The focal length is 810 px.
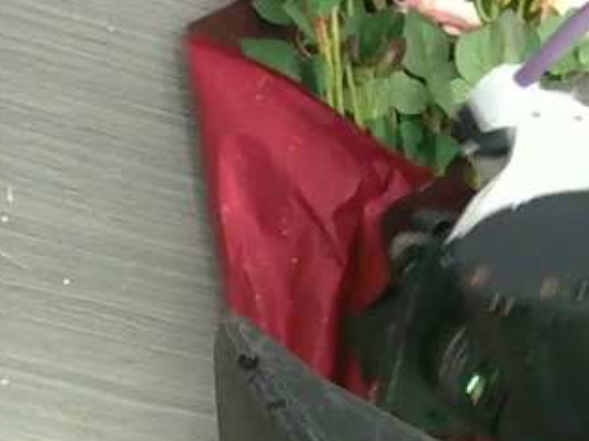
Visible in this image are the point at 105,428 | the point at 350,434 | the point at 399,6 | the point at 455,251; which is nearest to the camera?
the point at 350,434

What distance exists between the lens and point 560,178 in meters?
0.325

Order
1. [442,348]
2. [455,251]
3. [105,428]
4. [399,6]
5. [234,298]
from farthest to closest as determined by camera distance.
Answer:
1. [399,6]
2. [234,298]
3. [105,428]
4. [442,348]
5. [455,251]

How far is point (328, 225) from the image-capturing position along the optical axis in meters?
0.515

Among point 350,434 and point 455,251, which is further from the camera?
point 455,251

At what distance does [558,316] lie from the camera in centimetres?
25.1

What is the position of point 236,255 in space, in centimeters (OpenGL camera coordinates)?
(-3.7, -2.1, -50.7)

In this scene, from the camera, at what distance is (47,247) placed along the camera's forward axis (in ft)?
1.608

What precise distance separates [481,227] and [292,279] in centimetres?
23.6

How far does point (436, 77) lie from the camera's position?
0.606 metres

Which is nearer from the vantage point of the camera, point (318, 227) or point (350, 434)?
point (350, 434)

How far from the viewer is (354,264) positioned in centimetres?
51.4

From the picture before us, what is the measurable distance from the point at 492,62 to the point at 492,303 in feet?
1.193

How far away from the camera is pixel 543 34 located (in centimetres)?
61.8

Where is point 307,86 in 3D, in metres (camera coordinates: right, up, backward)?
(0.006, 0.090, -0.563)

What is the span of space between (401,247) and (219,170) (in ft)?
0.612

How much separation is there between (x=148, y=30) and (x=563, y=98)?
1.009ft

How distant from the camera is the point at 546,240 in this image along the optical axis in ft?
0.873

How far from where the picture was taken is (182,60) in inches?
22.53

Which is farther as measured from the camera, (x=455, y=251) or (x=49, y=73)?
(x=49, y=73)

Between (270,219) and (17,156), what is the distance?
166 mm

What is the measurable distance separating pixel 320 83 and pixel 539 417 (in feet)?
1.058

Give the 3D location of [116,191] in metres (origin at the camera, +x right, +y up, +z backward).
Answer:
(-0.116, 0.019, -0.521)
